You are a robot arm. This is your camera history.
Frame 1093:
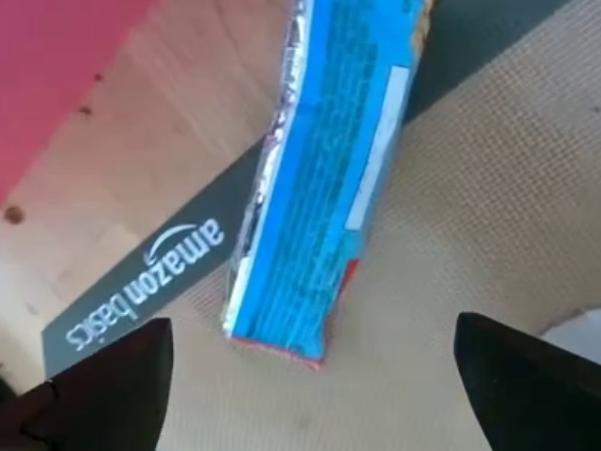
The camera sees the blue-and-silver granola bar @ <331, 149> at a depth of 13.4 cm.
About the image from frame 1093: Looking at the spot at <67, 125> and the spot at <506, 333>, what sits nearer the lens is the spot at <506, 333>.
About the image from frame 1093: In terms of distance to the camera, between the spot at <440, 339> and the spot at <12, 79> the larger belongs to the spot at <440, 339>.
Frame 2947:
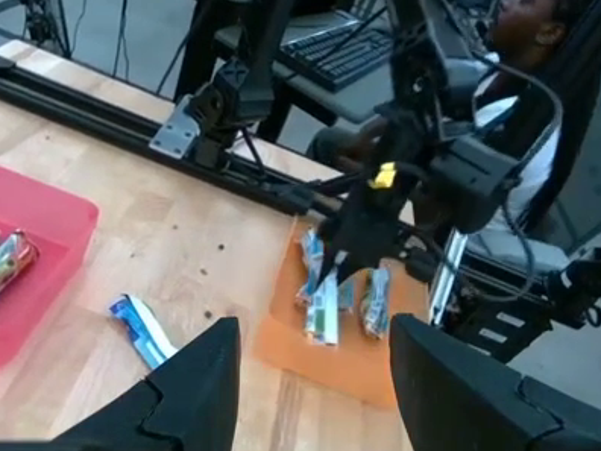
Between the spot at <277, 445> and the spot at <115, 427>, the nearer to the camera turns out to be the spot at <115, 427>.
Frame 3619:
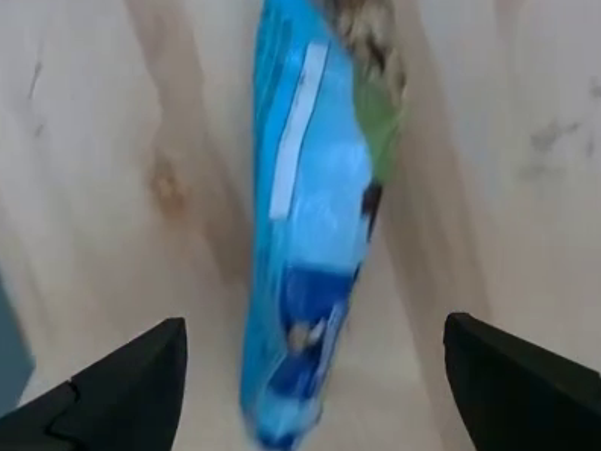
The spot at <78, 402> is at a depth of 6.4 cm.
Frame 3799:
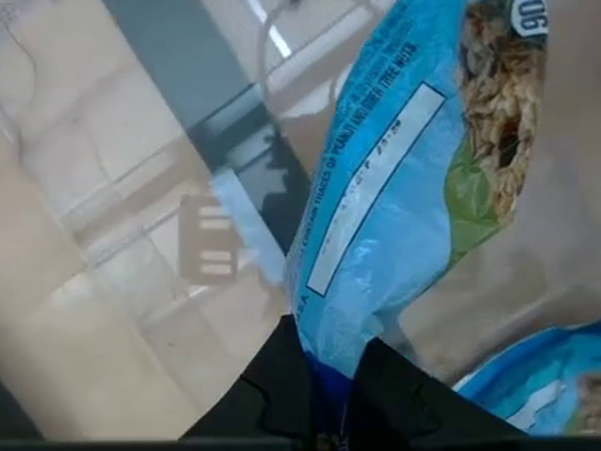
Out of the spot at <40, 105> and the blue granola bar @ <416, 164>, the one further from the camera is the spot at <40, 105>.
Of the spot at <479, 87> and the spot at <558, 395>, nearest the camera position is the spot at <479, 87>.
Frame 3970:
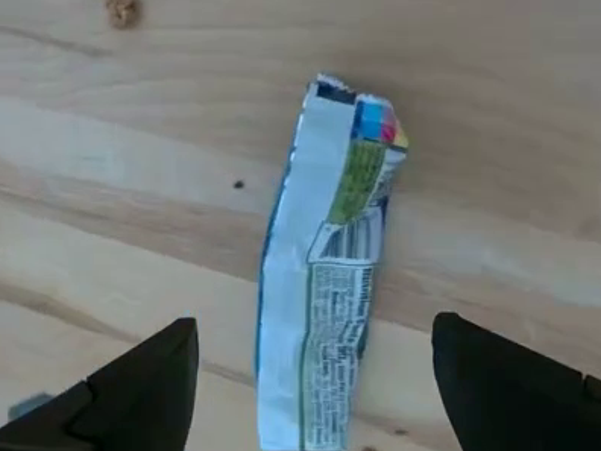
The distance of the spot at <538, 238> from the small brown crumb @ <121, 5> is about 16.0 cm.
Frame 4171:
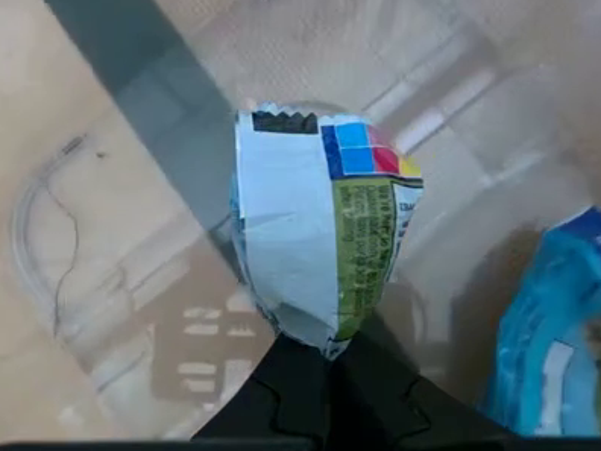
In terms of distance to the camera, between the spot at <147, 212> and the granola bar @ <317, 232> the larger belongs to the spot at <147, 212>.
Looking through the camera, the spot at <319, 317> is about 8.5 cm away.
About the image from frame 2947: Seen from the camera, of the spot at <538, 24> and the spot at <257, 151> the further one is the spot at <538, 24>.
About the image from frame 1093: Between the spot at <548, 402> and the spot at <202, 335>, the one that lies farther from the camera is the spot at <202, 335>.
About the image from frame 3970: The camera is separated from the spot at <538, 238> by 15.9 cm.
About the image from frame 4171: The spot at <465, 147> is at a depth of 13.8 cm.
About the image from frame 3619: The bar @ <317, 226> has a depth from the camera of 11.0 cm.
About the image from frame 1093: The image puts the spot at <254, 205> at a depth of 13.9 cm.
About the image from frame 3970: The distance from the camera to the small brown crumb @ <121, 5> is 17.1 cm.
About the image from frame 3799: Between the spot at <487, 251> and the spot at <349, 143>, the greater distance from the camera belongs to the spot at <487, 251>.
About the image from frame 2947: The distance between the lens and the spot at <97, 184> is 62.5 cm.
